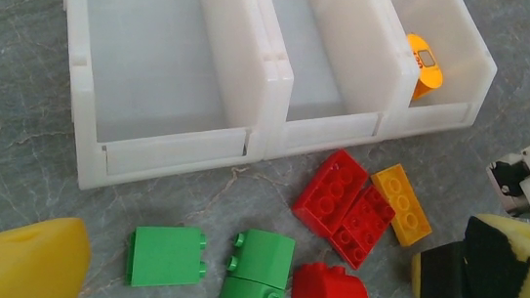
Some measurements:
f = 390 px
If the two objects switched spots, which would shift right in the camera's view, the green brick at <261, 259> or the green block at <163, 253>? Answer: the green block
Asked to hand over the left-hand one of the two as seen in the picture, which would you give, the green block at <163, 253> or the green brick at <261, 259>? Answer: the green block
